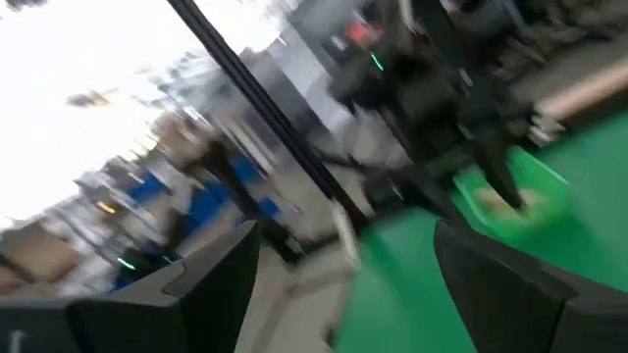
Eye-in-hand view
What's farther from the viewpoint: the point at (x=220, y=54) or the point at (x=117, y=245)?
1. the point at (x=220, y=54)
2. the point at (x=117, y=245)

2

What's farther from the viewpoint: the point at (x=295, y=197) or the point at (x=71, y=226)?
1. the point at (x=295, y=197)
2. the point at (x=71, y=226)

1

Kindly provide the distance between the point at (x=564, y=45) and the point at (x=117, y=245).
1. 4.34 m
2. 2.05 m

1

